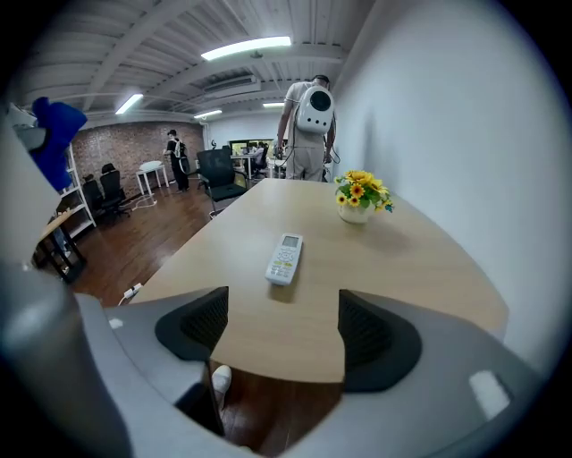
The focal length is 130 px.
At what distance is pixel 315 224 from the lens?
0.410m

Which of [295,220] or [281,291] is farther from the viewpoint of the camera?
[295,220]

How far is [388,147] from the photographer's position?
86.5cm

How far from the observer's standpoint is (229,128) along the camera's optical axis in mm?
4489

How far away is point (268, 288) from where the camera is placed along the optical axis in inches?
8.64

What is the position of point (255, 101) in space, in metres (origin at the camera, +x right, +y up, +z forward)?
(-1.091, 4.546, 3.834)

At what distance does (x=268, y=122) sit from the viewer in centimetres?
428.2

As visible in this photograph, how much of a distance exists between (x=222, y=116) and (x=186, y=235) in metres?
5.387

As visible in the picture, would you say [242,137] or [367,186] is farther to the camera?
[242,137]

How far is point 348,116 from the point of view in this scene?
5.649 ft

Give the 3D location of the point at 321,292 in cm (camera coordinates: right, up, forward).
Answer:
(6.3, -11.5, 21.4)

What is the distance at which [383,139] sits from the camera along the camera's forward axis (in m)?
0.912

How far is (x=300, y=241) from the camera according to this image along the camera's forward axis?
0.307 meters

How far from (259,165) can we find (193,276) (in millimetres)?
4137

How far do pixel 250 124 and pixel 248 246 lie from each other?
5.792 metres

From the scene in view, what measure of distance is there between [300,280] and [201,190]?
3636 millimetres

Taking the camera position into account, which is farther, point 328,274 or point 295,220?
point 295,220

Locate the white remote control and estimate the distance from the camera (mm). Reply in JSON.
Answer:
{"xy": [283, 258], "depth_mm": 259}
